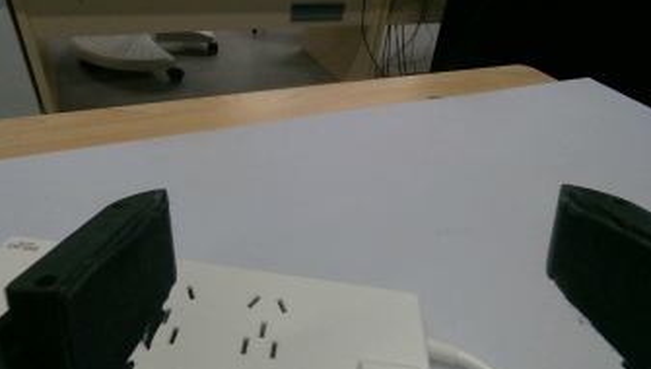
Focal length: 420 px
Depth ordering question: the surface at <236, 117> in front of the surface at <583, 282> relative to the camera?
No.
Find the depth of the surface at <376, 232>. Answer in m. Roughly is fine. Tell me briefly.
That's 0.29 m.
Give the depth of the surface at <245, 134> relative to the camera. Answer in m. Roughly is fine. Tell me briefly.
Roughly 0.36 m from the viewpoint.
